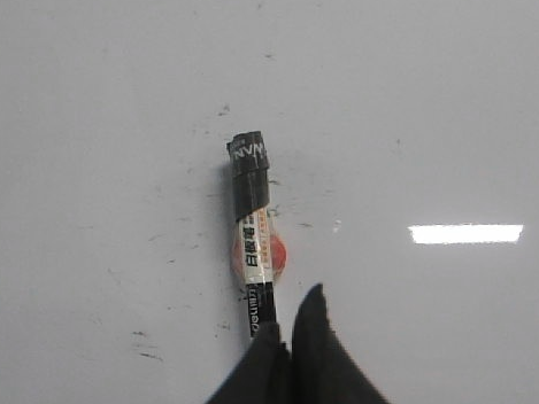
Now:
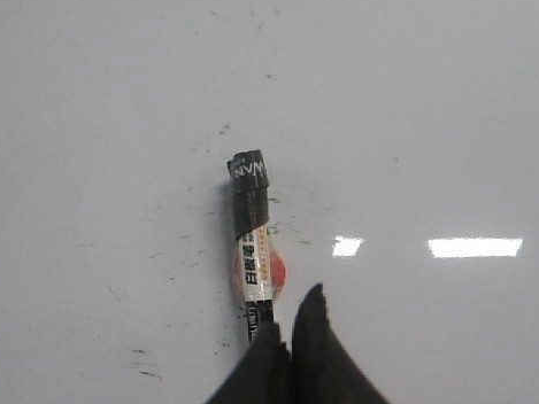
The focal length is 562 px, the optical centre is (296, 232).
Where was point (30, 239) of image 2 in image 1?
[28, 221]
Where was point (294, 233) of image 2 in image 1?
[295, 215]
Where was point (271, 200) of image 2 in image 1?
[272, 182]
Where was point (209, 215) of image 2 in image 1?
[209, 197]
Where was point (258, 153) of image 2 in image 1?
[258, 134]
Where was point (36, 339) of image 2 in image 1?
[35, 321]
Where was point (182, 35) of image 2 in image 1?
[180, 13]
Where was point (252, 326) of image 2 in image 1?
[252, 308]
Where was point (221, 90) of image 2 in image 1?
[220, 70]
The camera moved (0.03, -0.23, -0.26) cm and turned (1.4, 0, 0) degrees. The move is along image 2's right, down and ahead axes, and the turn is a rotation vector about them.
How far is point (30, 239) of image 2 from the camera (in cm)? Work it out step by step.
Match in image 1: (28, 221)
Lens distortion: small
Corrected for the turn = (28, 221) rotated by (-1.4, 0, 0) degrees = (28, 235)
Parallax in y = 235 - 239 = -4 px, too small to triangulate
Depth ~ 33.0 cm
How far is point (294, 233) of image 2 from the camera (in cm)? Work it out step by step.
Match in image 1: (295, 215)
Lens distortion: small
Corrected for the turn = (295, 215) rotated by (-1.4, 0, 0) degrees = (295, 229)
Parallax in y = 229 - 233 = -4 px, too small to triangulate
Depth ~ 33.3 cm
